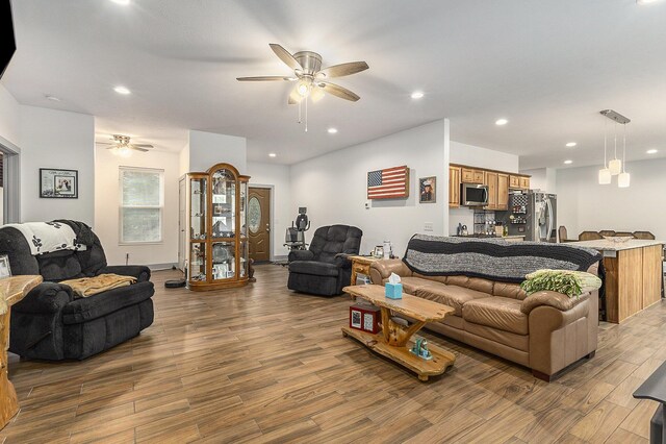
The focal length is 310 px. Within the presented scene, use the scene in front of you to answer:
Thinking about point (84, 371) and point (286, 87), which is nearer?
point (84, 371)

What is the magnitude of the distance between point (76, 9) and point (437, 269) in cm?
423

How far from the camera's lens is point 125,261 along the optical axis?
669 centimetres

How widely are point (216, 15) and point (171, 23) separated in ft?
1.33

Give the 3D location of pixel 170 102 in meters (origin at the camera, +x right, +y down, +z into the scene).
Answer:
(-2.14, -1.57, 4.11)

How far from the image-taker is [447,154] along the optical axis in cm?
479

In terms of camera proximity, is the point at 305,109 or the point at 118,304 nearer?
the point at 118,304

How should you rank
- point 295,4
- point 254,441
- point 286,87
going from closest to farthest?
point 254,441, point 295,4, point 286,87

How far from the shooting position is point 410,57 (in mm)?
2932

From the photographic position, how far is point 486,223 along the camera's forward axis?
6625 mm

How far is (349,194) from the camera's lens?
6629 millimetres

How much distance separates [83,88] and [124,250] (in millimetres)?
4027

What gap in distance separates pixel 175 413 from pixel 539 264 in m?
3.41

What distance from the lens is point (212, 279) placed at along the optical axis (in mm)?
5402

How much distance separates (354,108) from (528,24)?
228cm

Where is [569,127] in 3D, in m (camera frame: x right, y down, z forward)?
(3.84, -1.53, 5.07)

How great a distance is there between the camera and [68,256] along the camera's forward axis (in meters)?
3.48

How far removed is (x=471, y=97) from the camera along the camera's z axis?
12.7ft

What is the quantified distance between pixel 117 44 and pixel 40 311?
7.76 feet

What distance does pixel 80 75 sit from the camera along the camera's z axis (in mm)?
3340

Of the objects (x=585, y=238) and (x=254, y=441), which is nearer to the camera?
(x=254, y=441)

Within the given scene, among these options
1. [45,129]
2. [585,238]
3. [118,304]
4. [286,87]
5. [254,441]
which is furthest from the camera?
[585,238]

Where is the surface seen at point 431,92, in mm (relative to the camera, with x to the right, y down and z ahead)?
(1170, -1541, 3717)
